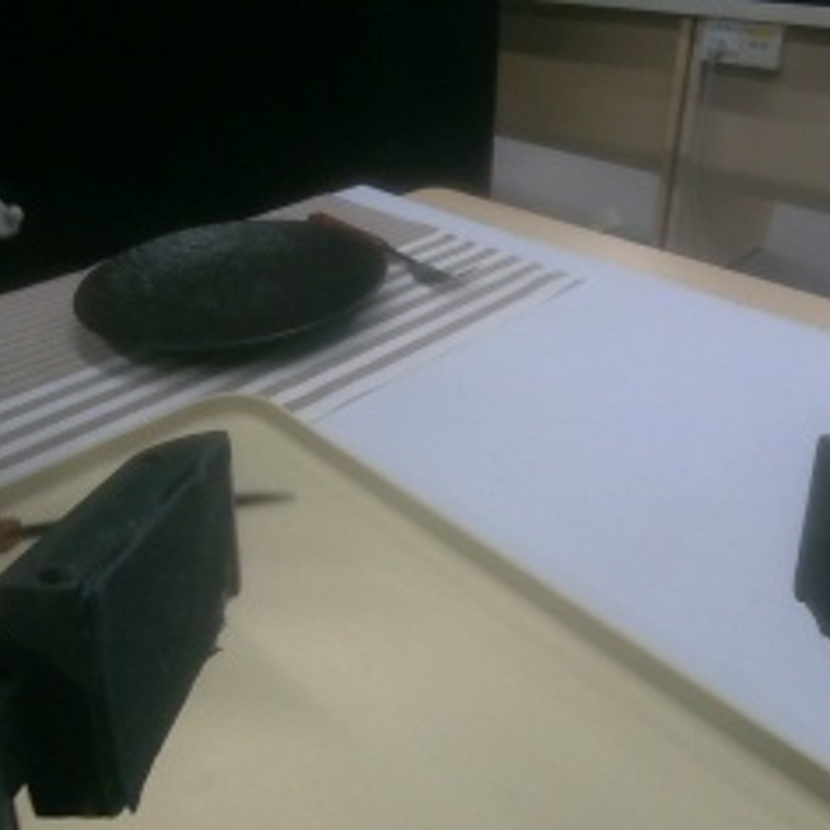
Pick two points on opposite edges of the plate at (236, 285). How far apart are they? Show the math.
Real span ≈ 19.8 cm
Edges: (74, 297), (375, 284)
Apparent span = √((375 - 74)² + (297 - 284)²) = 301 px
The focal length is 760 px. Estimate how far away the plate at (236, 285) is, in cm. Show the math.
Distance = focal length · real span / apparent span = 760 · 19.8 / 301 = 50.0 cm
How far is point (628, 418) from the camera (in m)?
0.420
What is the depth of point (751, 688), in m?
0.272
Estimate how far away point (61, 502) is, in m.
0.358
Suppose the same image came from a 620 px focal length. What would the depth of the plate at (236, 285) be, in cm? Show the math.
Distance = focal length · real span / apparent span = 620 · 19.8 / 301 = 40.8 cm
